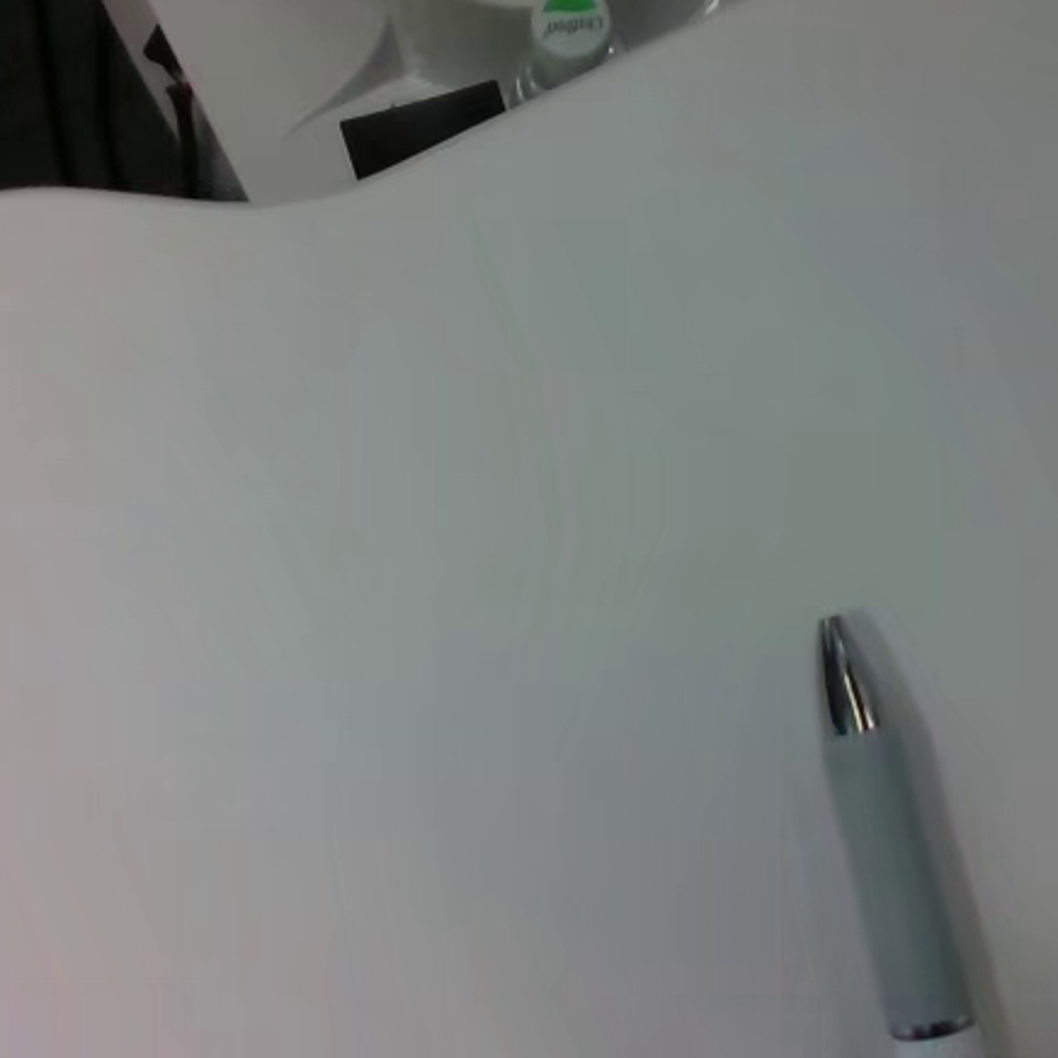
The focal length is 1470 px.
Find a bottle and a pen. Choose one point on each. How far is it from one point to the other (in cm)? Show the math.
Bottle: at (569, 27), depth ≈ 57.9 cm
Pen: at (908, 937), depth ≈ 19.6 cm
Gap across the image ≈ 25.0 cm
Depth gap = 57.9 - 19.6 = 38.3 cm
Distance = √(gap across the image² + depth gap²) = √(25.0² + 38.3²) = 45.7 cm
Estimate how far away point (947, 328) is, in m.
0.219
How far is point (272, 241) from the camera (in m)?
0.220
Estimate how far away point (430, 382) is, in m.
0.217
